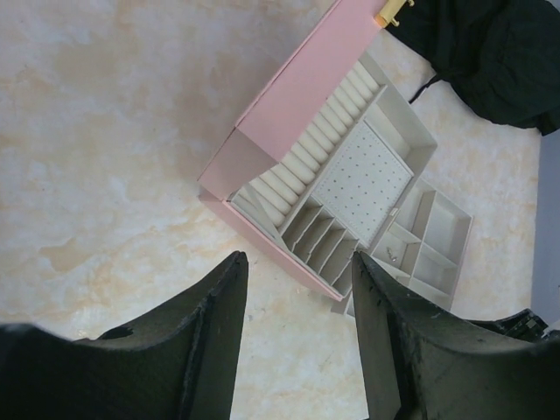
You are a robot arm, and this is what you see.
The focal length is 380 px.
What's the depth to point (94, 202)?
36.5 cm.
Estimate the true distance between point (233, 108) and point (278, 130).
26.2 cm.
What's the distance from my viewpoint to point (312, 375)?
48.4 cm.
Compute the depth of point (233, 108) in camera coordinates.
42.3 cm.
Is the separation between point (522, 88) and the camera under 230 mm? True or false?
False.
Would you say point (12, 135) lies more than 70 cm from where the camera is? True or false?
False.
